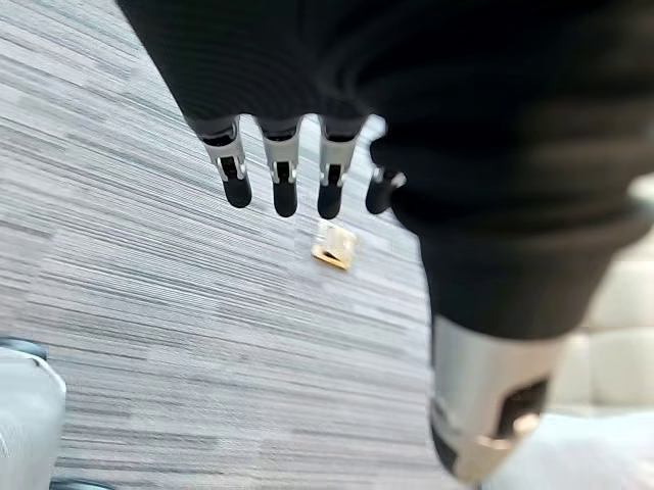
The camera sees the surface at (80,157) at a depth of 59 centimeters.
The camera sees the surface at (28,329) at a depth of 50 centimeters.
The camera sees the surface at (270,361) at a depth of 66 centimeters.
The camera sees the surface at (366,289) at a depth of 82 centimeters.
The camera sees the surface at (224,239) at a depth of 67 centimeters.
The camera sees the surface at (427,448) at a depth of 81 centimeters.
